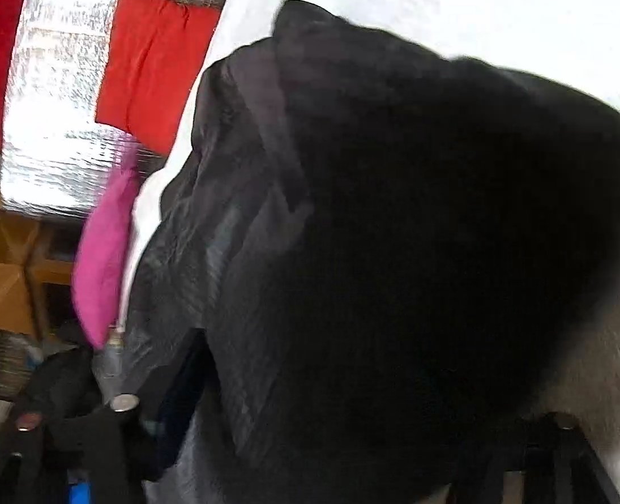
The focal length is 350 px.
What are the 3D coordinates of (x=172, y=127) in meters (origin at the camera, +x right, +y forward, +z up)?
(-0.313, 0.718, 0.284)

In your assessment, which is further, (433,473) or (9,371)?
(9,371)

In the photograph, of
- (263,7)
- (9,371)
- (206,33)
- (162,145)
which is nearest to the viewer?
(263,7)

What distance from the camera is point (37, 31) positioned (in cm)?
57.8

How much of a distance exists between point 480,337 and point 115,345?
0.942 meters

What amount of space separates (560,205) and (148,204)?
28.99 inches

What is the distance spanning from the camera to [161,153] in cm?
77.2

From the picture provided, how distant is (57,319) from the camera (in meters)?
0.974

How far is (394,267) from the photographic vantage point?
3.37 inches

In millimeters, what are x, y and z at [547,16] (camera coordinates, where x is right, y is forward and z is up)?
(63, 59, 60)

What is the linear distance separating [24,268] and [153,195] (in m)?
0.614

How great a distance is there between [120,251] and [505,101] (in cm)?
74.4

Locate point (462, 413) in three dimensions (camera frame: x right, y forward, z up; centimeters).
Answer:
(3.6, 7.1, -3.8)

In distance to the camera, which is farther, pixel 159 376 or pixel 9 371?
pixel 9 371

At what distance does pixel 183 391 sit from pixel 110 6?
100.3 centimetres

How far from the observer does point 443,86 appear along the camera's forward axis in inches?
3.58

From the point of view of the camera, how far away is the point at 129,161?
96.0cm

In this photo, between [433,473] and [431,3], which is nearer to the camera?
[433,473]

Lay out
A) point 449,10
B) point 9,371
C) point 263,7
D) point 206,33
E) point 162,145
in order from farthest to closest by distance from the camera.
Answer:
point 9,371 > point 162,145 > point 206,33 > point 263,7 > point 449,10

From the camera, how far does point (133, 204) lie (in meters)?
0.753

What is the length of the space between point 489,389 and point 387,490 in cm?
3.7

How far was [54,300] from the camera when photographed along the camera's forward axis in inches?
36.76

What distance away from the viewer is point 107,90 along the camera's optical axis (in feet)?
2.493
